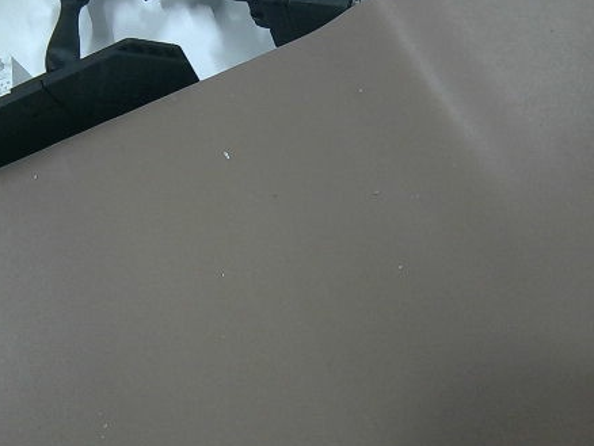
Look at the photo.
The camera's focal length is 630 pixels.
1. Check if pixel (545, 401) is closer to camera than pixel (219, 252). (Y/N)
Y
2. please estimate depth for pixel (214, 419)
Tell me briefly.
Looks like 41.5 centimeters.
3. How far is pixel (12, 326) from where the picture was taken? Answer in a sentence.
I'd estimate 46.6 centimeters.
4. Quick one: depth of pixel (267, 319)? Answer in a sentence.
I'd say 43.3 centimeters.
5. Find the distance between pixel (357, 148) and the camera. Answer in a sentence.
The depth is 46.6 centimeters.
6. How far does pixel (193, 438) lie from the point of view of this shot? Answer in a sentence.
It's about 41.3 centimeters away.
7. Checking: how far is pixel (214, 419) from pixel (193, 438)? Tell me briefly.
Just about 1.8 centimeters.
